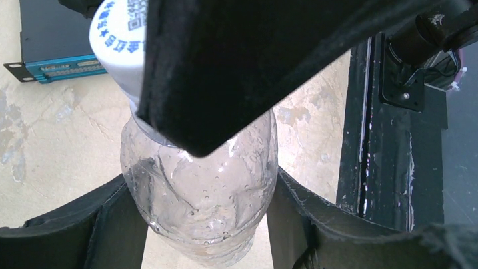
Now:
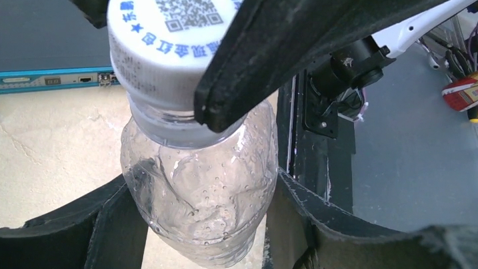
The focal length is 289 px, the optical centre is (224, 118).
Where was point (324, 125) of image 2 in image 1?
[406, 96]
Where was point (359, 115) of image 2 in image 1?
[454, 83]
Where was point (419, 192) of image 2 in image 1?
out of view
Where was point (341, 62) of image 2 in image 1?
[428, 20]
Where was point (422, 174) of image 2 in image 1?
out of view
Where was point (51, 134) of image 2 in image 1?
[121, 113]
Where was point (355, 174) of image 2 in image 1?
[447, 153]
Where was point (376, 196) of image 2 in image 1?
[475, 179]
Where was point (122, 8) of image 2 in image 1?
moved
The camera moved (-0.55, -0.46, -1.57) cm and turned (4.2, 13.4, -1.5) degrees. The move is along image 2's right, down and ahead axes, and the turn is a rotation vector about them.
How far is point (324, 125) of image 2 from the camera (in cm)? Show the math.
Same point in image 1: (406, 96)
Lens distortion: small
With the camera's turn undone = (406, 96) rotated by (-4.2, -13.4, 1.5) degrees = (322, 122)
Disparity in y = 122 - 125 = -3 px, too small to triangulate
Depth ~ 50.3 cm
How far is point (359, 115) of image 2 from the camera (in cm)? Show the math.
Same point in image 1: (454, 83)
Lens distortion: small
With the camera's turn undone = (454, 83) rotated by (-4.2, -13.4, 1.5) degrees = (359, 112)
Disparity in y = 112 - 115 = -3 px, too small to triangulate
Depth ~ 55.5 cm
